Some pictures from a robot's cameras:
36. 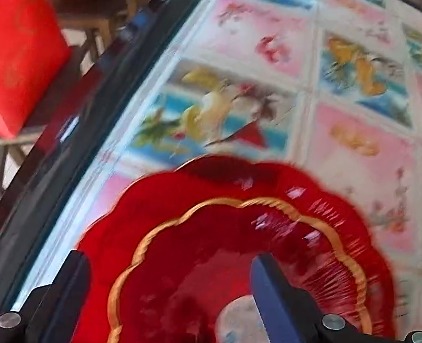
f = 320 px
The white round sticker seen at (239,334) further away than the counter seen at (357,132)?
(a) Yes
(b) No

b

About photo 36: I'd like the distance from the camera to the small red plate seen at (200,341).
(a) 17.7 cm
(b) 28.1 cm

a

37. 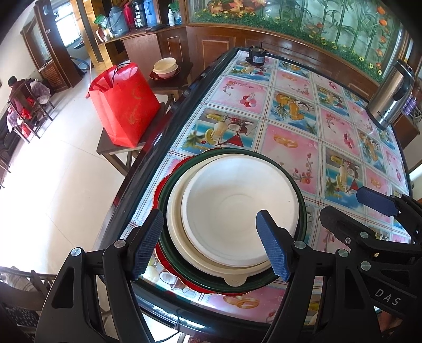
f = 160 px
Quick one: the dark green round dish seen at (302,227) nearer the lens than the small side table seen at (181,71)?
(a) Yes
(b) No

a

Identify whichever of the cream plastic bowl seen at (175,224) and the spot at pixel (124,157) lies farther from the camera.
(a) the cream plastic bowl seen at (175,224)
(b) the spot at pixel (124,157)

b

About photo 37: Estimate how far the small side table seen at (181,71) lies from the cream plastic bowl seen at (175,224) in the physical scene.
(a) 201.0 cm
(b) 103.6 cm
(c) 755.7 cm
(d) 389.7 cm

b

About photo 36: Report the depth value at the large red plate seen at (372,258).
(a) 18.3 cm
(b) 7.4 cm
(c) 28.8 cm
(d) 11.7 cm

a

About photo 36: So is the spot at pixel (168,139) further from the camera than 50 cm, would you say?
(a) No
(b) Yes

a

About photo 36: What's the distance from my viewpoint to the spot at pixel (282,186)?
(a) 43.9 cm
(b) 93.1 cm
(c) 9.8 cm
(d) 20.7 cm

d

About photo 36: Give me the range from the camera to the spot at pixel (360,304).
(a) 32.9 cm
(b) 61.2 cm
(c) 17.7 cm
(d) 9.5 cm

c

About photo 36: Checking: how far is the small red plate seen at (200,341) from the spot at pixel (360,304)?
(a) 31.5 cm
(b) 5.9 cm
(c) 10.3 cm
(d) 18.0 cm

c

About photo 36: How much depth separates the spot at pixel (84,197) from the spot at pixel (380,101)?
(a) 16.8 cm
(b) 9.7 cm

b

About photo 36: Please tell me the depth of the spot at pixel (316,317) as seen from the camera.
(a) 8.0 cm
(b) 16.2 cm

a

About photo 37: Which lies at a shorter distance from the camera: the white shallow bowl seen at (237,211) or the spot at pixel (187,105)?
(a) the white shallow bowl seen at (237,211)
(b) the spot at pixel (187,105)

a

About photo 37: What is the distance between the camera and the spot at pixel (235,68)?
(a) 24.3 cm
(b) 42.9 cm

b

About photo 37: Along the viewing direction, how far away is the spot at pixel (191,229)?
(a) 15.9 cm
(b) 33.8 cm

a

